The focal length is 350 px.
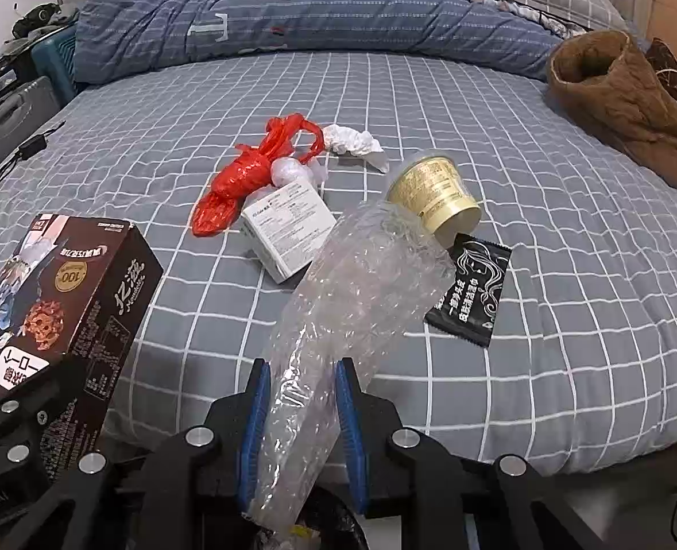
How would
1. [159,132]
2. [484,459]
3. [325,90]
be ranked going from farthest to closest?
[325,90] > [159,132] > [484,459]

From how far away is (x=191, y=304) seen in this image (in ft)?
0.988

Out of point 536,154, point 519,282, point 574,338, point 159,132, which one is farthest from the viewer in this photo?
point 159,132

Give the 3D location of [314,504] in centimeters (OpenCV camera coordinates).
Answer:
(-2.6, 31.9, 41.8)

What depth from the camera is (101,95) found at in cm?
76.4

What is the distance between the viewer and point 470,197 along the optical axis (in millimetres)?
306

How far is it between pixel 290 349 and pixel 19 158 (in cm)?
88.2

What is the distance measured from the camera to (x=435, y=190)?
302mm

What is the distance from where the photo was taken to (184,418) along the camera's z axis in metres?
0.248

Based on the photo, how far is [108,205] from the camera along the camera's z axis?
1.317 feet

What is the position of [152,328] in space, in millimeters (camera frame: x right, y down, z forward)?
(-165, 47, 282)

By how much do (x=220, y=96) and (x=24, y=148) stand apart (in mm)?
488

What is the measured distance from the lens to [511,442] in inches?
9.32

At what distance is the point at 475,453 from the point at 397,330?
178 mm

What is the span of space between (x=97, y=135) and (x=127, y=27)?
1.503ft

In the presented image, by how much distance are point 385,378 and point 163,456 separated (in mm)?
208

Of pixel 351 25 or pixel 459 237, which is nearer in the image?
pixel 459 237

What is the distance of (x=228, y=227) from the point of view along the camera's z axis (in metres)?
0.371

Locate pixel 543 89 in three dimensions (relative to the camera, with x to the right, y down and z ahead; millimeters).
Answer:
(552, -486, 727)

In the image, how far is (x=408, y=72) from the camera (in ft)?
2.377

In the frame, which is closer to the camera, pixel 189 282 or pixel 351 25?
pixel 189 282

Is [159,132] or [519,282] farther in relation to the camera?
[159,132]

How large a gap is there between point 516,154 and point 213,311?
1.568 ft
